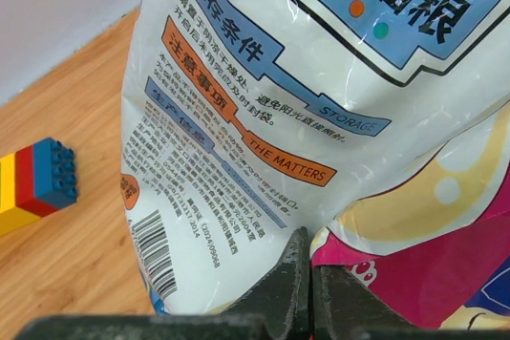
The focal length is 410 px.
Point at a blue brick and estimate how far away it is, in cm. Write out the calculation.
Pixel: (53, 177)
Endpoints: (54, 140), (56, 207)
Apparent size = sqrt((56 - 54)^2 + (207 - 140)^2) = 67 px
Actual size: about 6.6 cm
Distance from the camera = focal length * actual size / apparent size = 410 * 6.6 / 67 = 40.4 cm
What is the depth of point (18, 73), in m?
0.495
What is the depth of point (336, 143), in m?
0.114
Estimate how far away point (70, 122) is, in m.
0.450
